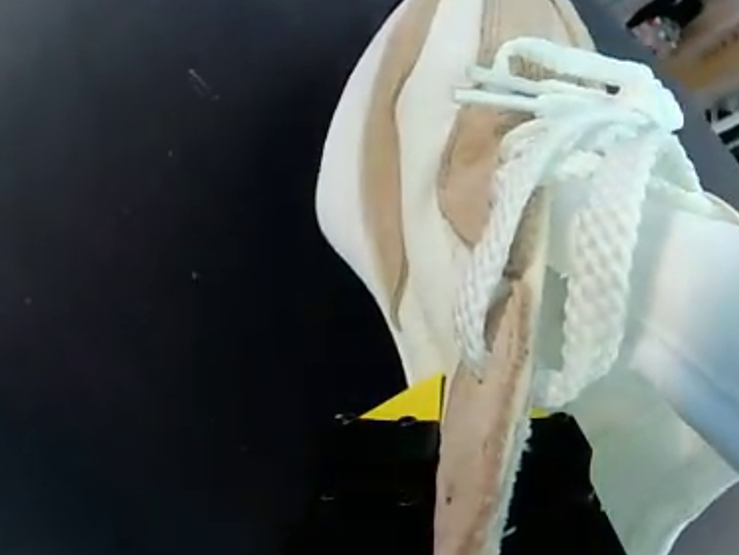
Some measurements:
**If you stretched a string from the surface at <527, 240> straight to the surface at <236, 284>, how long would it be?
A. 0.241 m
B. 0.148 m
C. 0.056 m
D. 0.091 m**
B

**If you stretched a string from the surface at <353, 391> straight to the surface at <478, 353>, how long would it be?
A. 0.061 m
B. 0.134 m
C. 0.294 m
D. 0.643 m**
B

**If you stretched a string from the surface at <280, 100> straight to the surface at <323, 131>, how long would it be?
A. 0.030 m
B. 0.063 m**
A

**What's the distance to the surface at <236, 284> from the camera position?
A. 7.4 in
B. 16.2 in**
A

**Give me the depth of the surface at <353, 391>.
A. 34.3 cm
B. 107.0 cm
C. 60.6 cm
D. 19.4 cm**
D

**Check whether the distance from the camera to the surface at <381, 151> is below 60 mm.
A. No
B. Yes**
A

